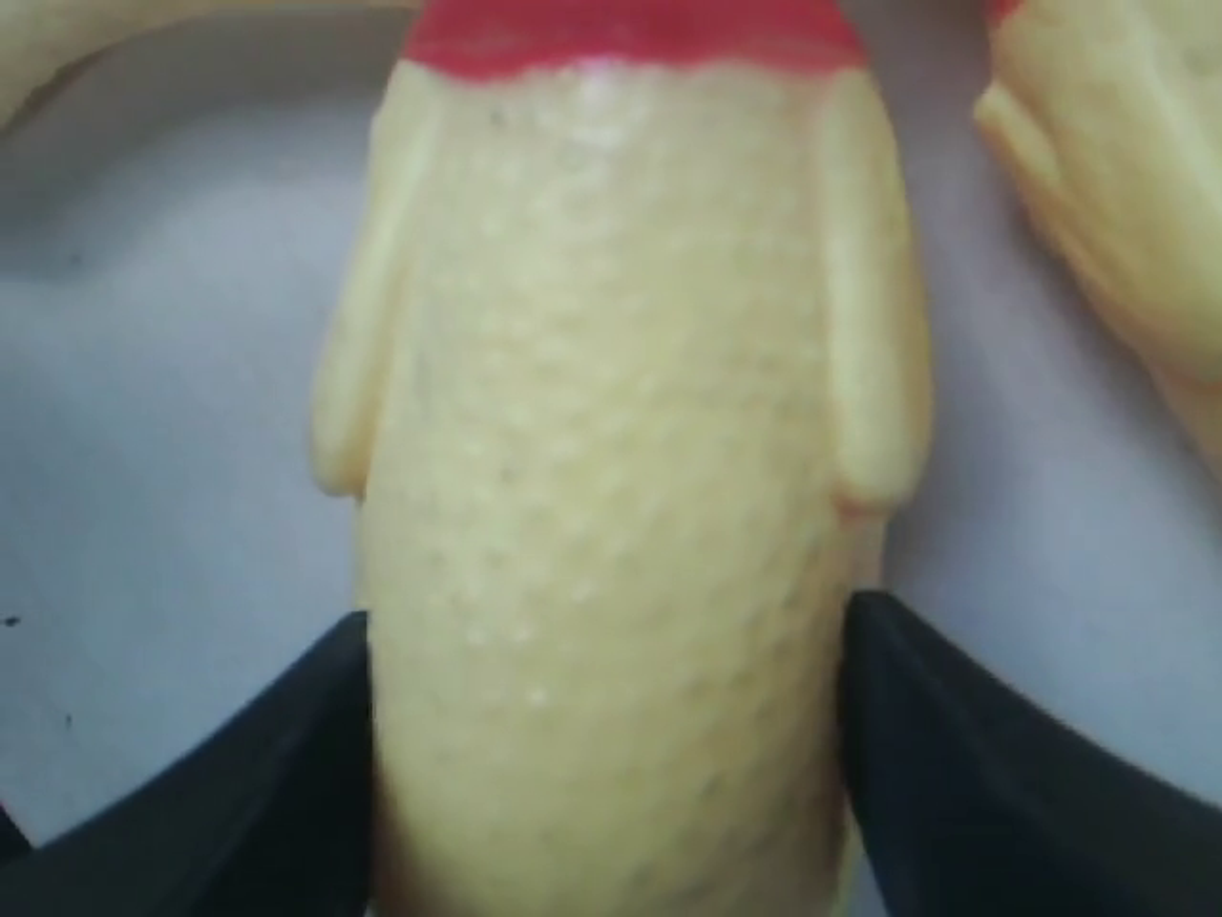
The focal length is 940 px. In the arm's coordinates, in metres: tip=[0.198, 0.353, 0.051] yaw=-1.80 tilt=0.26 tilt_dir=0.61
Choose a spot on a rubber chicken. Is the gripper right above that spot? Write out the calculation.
Rubber chicken: at (621, 396)
Spot straight below the gripper: (621, 684)
Gap right in the image ≈ 0.002 m
Gap up in the image ≈ 0.040 m
Image right, in the arm's axes = (cos(yaw), sin(yaw)) = (cos(-1.80), sin(-1.80)) = (-0.227, -0.974)
Image up, in the arm's axes = (-sin(yaw), cos(yaw)) = (0.974, -0.227)
Move = gap right × image right + gap up × image up = 0.002 × (-0.227, -0.974) + 0.040 × (0.974, -0.227) = (0.039, -0.011) m
Target = tip + move = (0.198, 0.353) + (0.039, -0.011) = (0.237, 0.342) m
Distance to move = √(0.039² + (-0.011)²) = 0.041 m
Lined up (within 0.02 m)? 0.041 ≥ 0.02, so no
